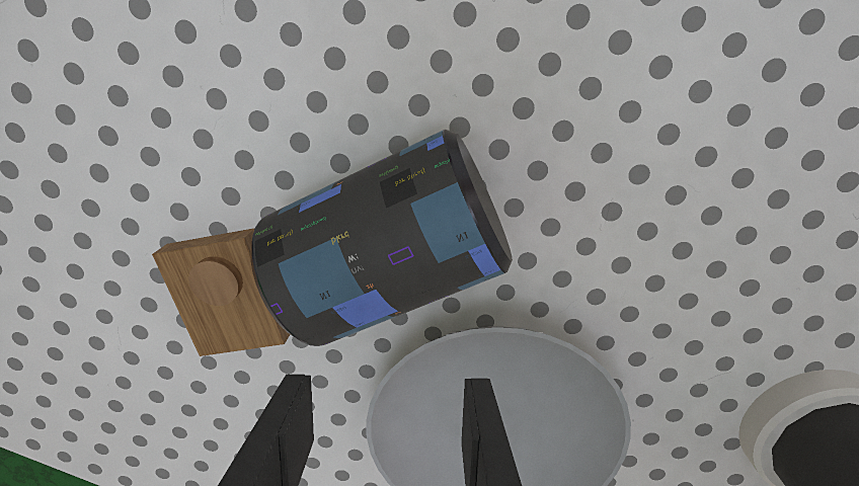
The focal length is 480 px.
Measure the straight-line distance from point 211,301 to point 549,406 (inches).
8.8 in
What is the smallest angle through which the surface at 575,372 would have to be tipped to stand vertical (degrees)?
52°
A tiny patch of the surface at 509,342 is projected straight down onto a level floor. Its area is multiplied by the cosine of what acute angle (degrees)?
31°
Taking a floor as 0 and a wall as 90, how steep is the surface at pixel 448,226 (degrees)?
11°
